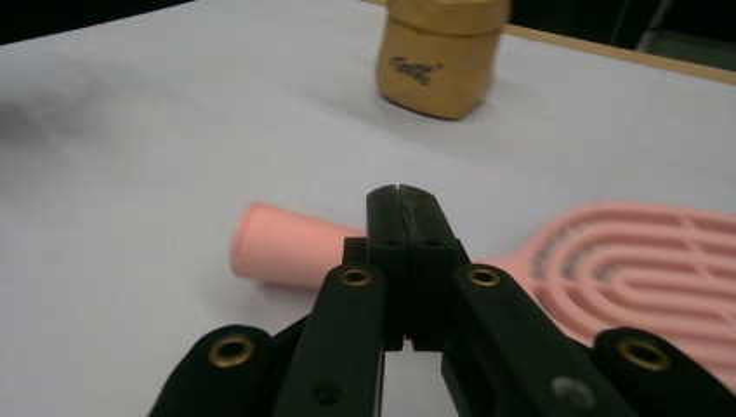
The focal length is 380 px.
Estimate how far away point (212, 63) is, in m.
0.33
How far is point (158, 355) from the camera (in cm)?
13.8
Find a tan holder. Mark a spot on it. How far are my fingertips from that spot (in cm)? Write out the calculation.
Where the fingertips would meet: pixel (397, 230), depth: about 11.2 cm
Tan holder: pixel (443, 32), depth: about 22.1 cm
Ahead = object depth - fingertip depth = 22.1 - 11.2 = 10.9 cm
Right of the fingertips: about 3.6 cm
Down from the fingertips: about -11.0 cm
Total distance = sqrt(ahead^2 + right^2 + down^2) = sqrt(10.9^2 + 3.6^2 + (-11.0)^2) = 15.9 cm
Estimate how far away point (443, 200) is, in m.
0.20
